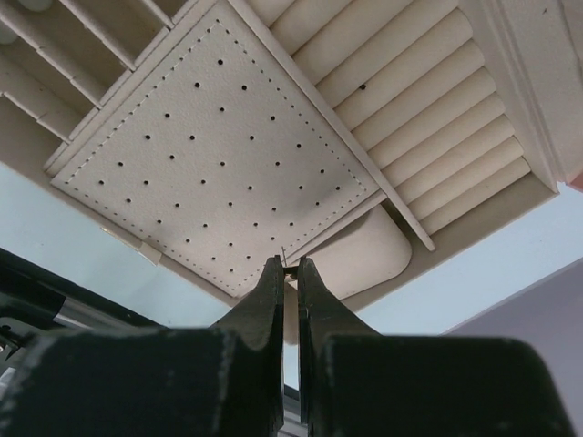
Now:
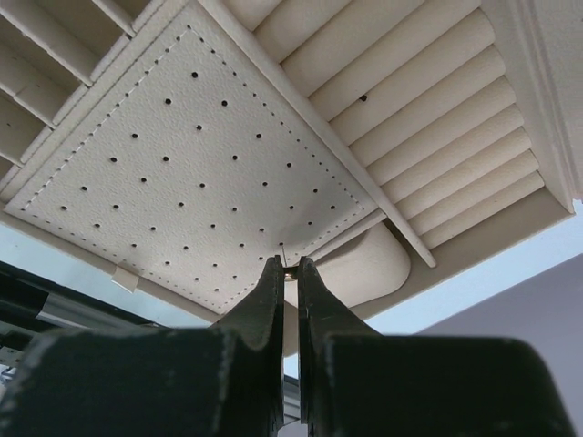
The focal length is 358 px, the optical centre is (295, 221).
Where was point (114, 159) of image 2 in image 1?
[148, 137]
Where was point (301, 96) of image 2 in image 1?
[310, 82]
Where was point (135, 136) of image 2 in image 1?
[167, 115]
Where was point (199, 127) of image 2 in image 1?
[221, 109]
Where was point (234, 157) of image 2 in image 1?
[251, 138]
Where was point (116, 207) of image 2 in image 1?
[146, 182]
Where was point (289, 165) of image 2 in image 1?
[298, 146]
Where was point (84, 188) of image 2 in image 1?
[120, 164]
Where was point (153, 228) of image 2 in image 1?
[177, 205]
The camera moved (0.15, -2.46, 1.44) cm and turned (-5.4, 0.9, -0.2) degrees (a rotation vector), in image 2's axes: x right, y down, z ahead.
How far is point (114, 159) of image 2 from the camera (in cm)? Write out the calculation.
Same point in image 1: (148, 137)
Lens distortion: small
Without the rotation = (148, 137) rotated by (5.4, -0.9, 0.2) degrees = (138, 99)
Disparity in y = 99 - 159 = -60 px
Pixels from centre = 99 - 221 = -122 px
Depth = (focal length × move down - pixels from centre × move ahead) / disparity = (358 × (-2.46) - (-122) × 1.44) / (-60) = (-880.68 - (-175.68)) / (-60) = -705 / (-60) = 11.8 cm
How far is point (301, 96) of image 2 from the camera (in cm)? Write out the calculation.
Same point in image 1: (310, 82)
Lens distortion: small
Without the rotation = (310, 82) rotated by (5.4, -0.9, 0.2) degrees = (305, 42)
Disparity in y = 42 - 96 = -54 px
Pixels from centre = 42 - 221 = -179 px
Depth = (focal length × move down - pixels from centre × move ahead) / disparity = (358 × (-2.46) - (-179) × 1.44) / (-54) = (-880.68 - (-257.76)) / (-54) = -622.92 / (-54) = 11.5 cm
